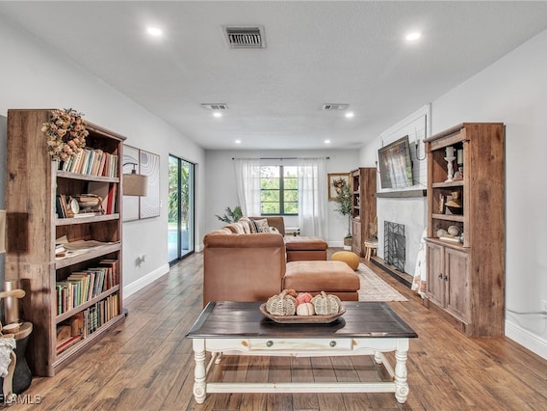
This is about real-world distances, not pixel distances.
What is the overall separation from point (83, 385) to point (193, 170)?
573 cm

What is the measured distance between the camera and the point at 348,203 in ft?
25.5

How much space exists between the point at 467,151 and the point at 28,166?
11.7ft

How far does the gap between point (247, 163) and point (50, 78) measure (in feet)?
18.3

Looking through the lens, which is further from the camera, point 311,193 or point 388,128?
point 311,193

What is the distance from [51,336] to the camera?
226cm

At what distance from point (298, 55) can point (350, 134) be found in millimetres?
3689

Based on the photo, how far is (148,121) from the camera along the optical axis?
4638 millimetres

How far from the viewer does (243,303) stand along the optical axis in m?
2.42

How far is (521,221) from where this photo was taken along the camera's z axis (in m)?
2.63

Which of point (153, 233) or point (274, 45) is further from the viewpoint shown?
point (153, 233)

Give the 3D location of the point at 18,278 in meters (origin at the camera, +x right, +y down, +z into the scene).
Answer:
(-1.79, 0.51, 2.26)

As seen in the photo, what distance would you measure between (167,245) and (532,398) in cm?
499

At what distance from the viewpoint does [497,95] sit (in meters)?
2.91

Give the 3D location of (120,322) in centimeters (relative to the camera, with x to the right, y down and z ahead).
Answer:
(-154, 118, 320)

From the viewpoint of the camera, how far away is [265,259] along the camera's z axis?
3186 millimetres

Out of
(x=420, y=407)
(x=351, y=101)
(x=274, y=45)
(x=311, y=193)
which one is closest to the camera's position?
(x=420, y=407)

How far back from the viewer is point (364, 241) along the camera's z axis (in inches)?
262

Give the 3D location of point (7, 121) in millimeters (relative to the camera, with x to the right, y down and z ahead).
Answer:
(-1881, -597, 2274)

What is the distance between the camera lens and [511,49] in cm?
266

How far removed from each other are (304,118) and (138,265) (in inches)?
129

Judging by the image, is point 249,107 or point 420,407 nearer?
point 420,407

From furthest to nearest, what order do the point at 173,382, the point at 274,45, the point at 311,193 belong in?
the point at 311,193, the point at 274,45, the point at 173,382
